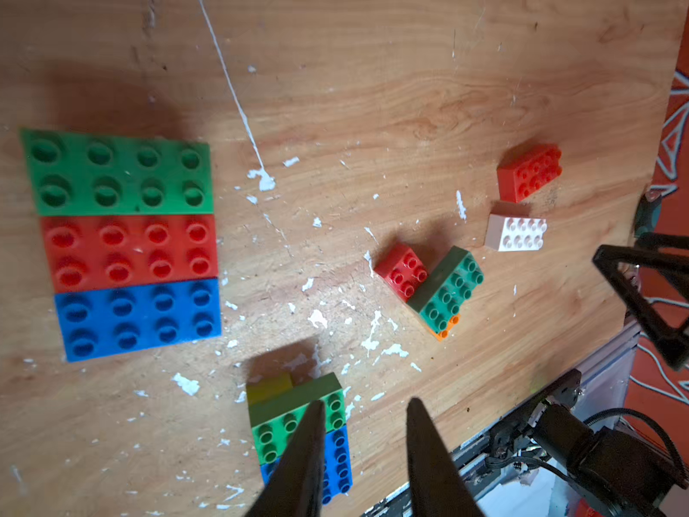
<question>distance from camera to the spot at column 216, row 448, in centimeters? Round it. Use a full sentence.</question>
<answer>From where the picture was taken, the spot at column 216, row 448 is about 23 cm away.</answer>
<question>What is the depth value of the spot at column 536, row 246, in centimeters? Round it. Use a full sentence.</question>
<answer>From the lens, the spot at column 536, row 246 is about 29 cm away.</answer>
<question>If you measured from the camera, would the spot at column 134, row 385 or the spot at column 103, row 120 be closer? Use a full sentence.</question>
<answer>Between the spot at column 103, row 120 and the spot at column 134, row 385, the nearer to the camera turns out to be the spot at column 103, row 120.</answer>
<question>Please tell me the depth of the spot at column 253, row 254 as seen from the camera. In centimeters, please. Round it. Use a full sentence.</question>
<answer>The spot at column 253, row 254 is at a depth of 20 cm.</answer>
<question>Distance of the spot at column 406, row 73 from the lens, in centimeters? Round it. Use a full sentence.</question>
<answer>The distance from the camera to the spot at column 406, row 73 is 21 cm.</answer>
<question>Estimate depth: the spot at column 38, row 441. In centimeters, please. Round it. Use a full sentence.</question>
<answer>The distance from the camera to the spot at column 38, row 441 is 18 cm.</answer>
